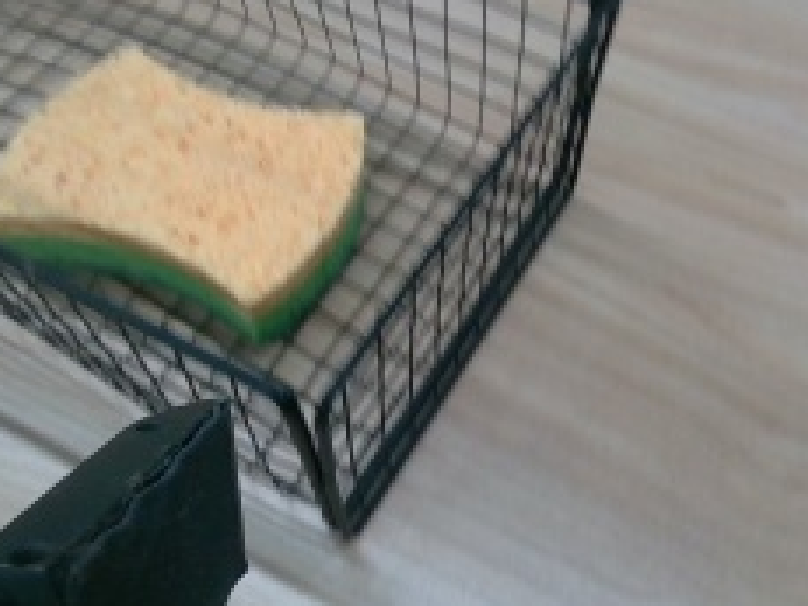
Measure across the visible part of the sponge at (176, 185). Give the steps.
Real size ≈ 10.2 cm
Edges: (19, 133), (354, 245)
Size in pixels = sqrt((354 - 19)^2 + (245 - 133)^2) = 353 px
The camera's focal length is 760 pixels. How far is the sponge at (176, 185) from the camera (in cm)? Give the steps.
Distance from the camera = focal length * real size / size in pixels = 760 * 10.2 / 353 = 22.0 cm
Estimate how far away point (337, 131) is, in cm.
23.3
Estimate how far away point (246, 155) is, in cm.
22.4
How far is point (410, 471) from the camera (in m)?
0.210
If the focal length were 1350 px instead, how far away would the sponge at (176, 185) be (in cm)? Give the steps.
Distance from the camera = focal length * real size / size in pixels = 1350 * 10.2 / 353 = 39.0 cm
